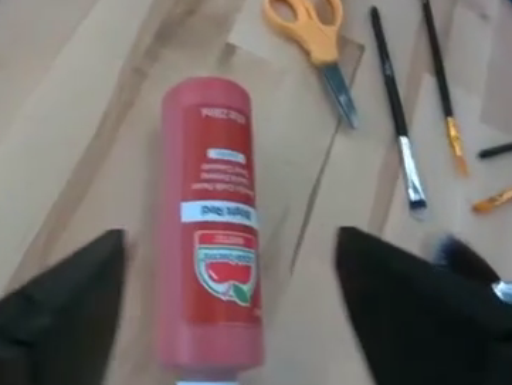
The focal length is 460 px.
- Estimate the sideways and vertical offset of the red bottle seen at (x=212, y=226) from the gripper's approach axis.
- left 1mm / down 38mm
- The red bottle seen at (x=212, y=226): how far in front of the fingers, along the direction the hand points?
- roughly 83mm
